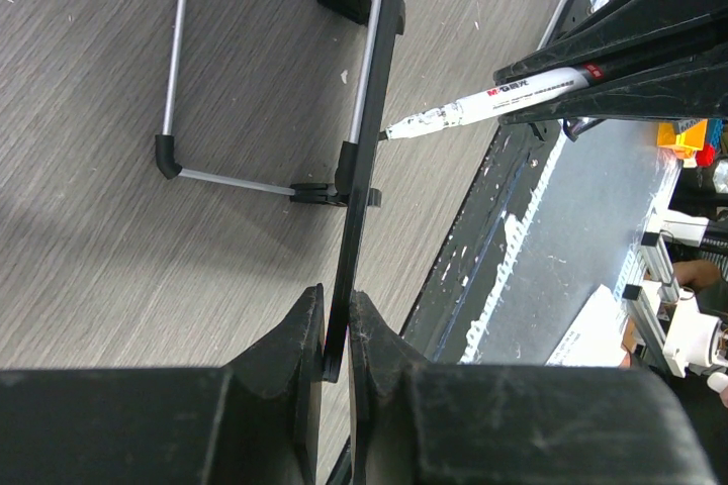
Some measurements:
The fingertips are 16.3 cm off the table.
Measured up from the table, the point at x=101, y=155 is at 0.0 cm.
